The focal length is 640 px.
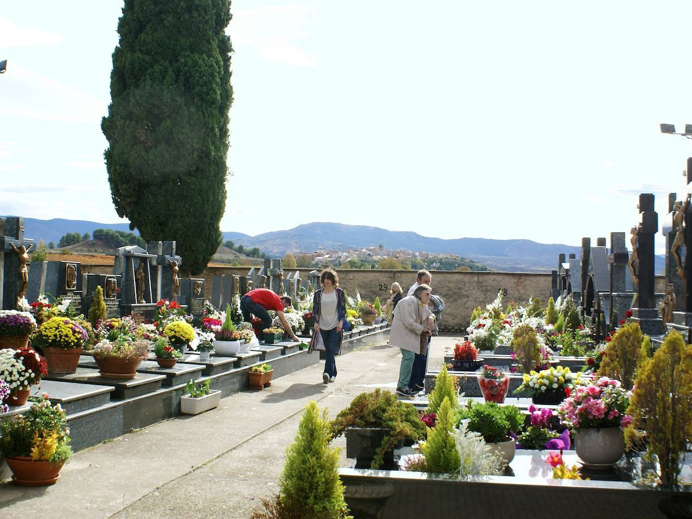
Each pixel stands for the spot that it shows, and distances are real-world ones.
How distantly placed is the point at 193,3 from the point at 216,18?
3.95 feet

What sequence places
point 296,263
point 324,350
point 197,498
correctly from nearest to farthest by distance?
point 197,498, point 324,350, point 296,263

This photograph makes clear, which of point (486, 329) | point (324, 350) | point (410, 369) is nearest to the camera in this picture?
point (410, 369)

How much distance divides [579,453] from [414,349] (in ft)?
12.6

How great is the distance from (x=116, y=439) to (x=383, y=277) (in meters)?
21.5

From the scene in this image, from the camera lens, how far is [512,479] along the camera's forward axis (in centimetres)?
409

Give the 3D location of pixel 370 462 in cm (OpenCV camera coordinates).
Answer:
(17, 146, 457)

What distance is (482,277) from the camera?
2708cm

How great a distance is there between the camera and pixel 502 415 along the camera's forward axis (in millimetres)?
5066

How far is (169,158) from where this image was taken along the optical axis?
2169 cm

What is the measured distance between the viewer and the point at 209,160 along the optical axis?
2242 centimetres

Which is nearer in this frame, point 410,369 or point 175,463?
point 175,463

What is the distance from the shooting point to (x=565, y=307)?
16.7 metres

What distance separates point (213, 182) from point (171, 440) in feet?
55.3

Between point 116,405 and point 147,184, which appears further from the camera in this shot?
point 147,184

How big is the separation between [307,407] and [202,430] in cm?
359

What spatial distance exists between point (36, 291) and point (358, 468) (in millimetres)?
8543

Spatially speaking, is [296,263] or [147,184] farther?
[296,263]

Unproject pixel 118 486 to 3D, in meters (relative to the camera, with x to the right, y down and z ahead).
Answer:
(-1.84, 1.84, 5.12)

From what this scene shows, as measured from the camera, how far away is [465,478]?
408 cm

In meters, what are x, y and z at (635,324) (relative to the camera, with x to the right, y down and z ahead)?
(3.10, 0.70, 6.87)

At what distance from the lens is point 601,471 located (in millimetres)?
4719

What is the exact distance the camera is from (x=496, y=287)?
26.7 m
